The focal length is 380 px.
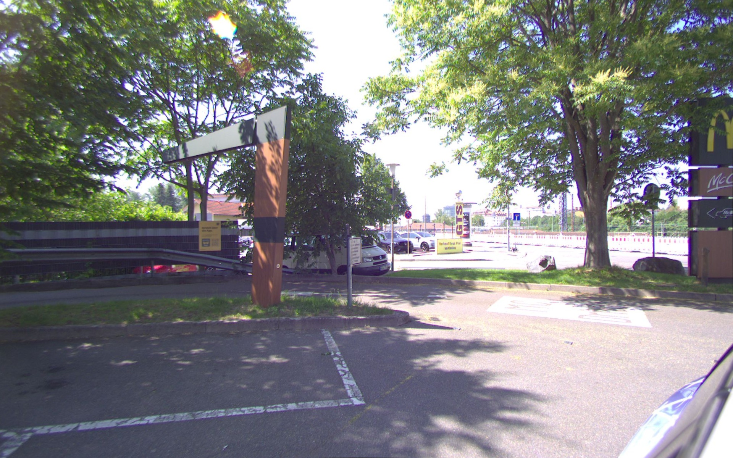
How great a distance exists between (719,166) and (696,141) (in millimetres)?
758

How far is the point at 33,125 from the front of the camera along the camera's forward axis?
19.0 ft

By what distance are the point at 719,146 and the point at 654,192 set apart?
1.67 meters

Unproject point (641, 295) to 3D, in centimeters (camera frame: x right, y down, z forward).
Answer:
(603, 146, 816)

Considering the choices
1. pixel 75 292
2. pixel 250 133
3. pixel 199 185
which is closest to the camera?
pixel 250 133

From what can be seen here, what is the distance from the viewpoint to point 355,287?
9338 mm

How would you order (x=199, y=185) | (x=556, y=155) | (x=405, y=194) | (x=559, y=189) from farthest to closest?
1. (x=405, y=194)
2. (x=559, y=189)
3. (x=199, y=185)
4. (x=556, y=155)

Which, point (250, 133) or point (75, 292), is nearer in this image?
point (250, 133)

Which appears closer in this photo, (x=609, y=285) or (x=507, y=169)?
(x=609, y=285)

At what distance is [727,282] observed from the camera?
8.50 m

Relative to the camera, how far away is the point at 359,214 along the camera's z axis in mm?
12110

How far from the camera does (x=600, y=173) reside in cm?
992

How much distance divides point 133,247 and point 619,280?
491 inches

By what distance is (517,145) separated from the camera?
1159 cm

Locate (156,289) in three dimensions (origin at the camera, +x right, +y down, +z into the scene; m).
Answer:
(-4.77, 1.44, 8.81)

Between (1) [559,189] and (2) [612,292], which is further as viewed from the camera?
(1) [559,189]

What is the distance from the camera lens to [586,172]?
10.5m

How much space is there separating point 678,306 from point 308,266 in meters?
10.0

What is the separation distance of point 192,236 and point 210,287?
240 centimetres

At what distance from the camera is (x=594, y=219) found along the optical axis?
10.1 meters

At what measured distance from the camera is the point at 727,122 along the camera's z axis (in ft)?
29.2

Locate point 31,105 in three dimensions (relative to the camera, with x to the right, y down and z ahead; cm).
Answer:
(-442, -153, 507)

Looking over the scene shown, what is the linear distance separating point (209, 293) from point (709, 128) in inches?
480
